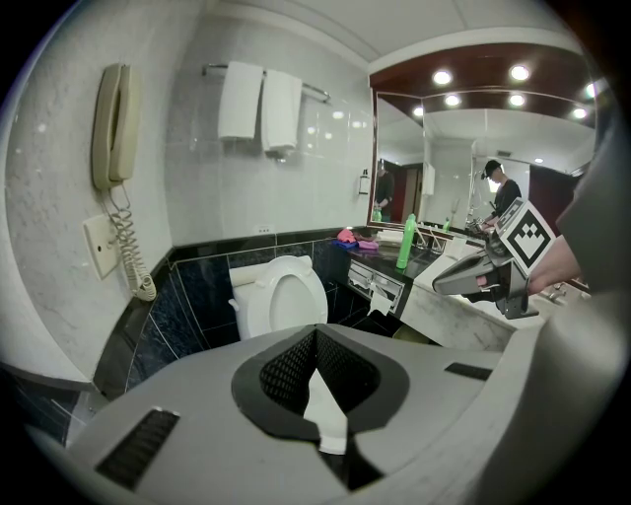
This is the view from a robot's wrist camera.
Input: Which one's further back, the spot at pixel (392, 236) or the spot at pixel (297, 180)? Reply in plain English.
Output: The spot at pixel (392, 236) is the farther one.
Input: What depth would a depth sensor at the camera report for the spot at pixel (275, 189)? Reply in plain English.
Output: It's roughly 64.7cm from the lens.
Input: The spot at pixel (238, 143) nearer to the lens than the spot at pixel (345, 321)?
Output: yes
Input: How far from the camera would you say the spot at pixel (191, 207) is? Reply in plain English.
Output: It's roughly 47.7cm from the lens.
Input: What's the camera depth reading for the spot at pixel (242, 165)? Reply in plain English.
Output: Looks like 53.3cm.
